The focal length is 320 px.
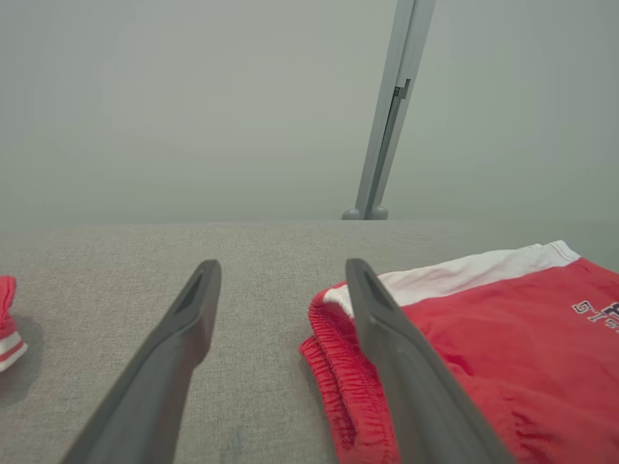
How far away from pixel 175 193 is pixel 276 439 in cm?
54.3

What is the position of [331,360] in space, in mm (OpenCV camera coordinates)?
(12, 74, 178)

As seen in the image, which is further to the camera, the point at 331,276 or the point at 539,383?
the point at 331,276

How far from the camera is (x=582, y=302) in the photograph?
0.896 feet

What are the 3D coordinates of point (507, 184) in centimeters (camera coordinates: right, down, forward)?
(47.3, -11.3, 77.9)

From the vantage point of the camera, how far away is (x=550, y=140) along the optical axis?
2.418 feet

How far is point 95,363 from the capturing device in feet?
0.570

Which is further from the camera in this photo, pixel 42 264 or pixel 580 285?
pixel 580 285

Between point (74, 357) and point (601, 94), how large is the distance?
1.007 meters

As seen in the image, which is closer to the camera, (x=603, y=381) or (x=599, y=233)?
(x=603, y=381)

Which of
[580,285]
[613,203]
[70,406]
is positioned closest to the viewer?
[70,406]

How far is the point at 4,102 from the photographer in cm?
46.0

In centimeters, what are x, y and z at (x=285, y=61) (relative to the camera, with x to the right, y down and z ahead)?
(-4.0, -28.5, 53.6)

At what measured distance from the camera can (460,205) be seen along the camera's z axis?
2.569ft

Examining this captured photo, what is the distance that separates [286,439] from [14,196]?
66.9 cm

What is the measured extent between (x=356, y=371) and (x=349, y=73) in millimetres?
536

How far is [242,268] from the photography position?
0.273 m

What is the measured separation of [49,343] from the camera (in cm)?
18.1

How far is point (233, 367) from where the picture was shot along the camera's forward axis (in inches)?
7.21

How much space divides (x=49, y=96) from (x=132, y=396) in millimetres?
616

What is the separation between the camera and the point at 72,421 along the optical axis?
5.67 inches

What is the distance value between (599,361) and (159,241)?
14.31 inches

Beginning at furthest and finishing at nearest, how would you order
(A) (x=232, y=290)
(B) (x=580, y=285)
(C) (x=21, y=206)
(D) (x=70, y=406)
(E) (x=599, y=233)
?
1. (C) (x=21, y=206)
2. (E) (x=599, y=233)
3. (B) (x=580, y=285)
4. (A) (x=232, y=290)
5. (D) (x=70, y=406)
